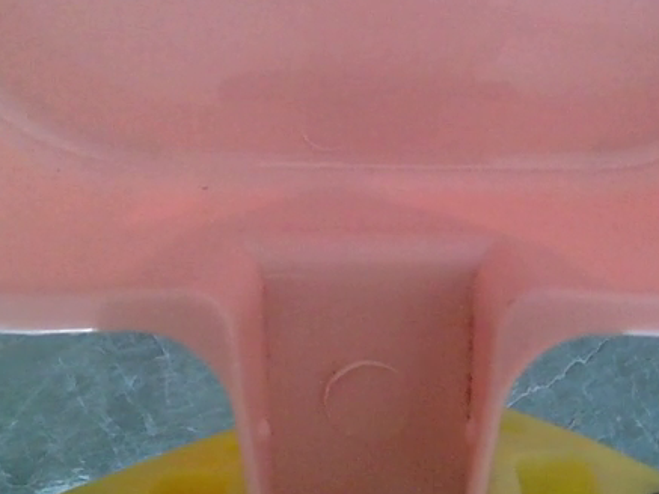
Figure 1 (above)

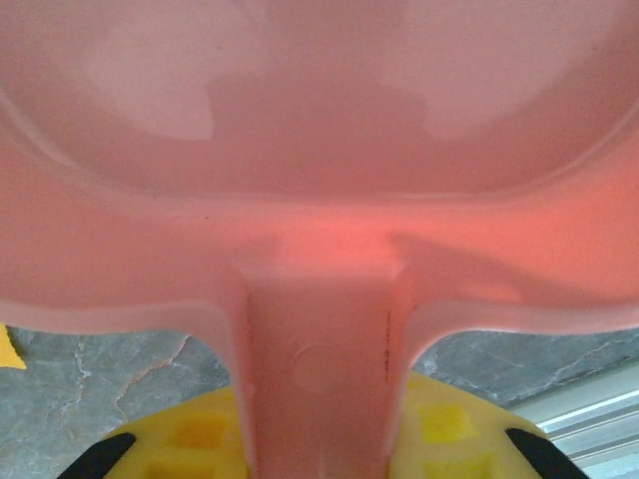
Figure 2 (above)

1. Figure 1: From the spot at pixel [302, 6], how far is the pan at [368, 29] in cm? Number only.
0.9
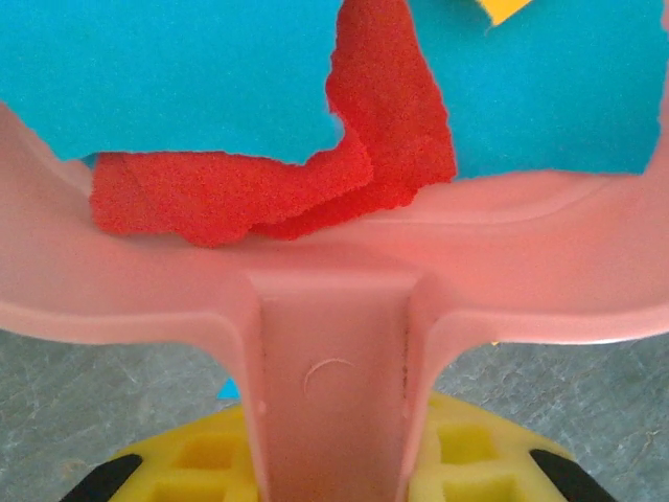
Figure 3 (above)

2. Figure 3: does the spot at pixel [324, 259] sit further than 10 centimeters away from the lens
nope
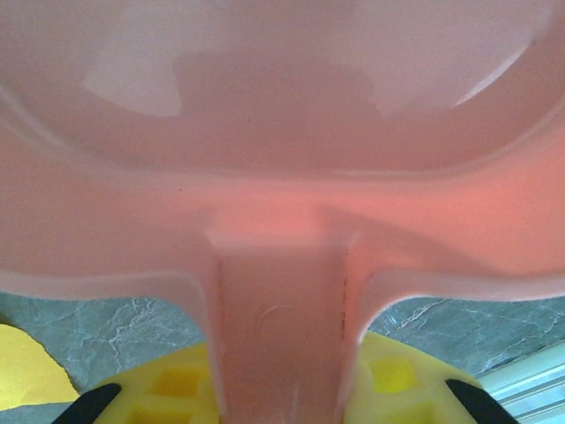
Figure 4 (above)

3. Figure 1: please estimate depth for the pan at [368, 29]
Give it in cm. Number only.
7.6
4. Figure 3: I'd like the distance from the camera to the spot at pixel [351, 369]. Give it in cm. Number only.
6.4
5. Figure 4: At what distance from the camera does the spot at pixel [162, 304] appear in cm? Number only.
12.1
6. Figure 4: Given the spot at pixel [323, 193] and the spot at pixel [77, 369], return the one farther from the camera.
spot at pixel [77, 369]
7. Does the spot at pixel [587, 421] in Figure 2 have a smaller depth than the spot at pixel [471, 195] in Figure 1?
nope
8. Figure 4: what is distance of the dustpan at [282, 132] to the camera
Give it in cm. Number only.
7.4
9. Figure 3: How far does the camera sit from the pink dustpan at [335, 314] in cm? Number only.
6.3
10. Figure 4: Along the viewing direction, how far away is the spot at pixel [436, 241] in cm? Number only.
6.4
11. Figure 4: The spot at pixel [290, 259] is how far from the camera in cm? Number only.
5.9
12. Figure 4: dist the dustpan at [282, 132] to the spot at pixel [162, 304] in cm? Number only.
7.9
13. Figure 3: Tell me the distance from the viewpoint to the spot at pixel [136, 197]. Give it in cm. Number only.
6.9
